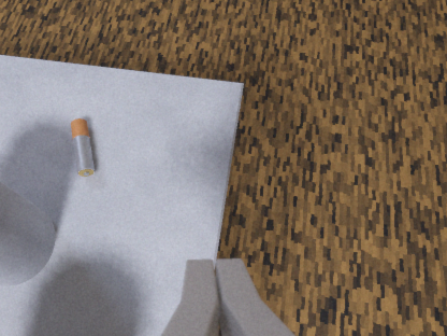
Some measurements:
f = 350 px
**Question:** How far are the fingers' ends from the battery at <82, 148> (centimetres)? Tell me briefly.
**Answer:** The separation between the fingertips and the battery at <82, 148> measures 20.1 cm.

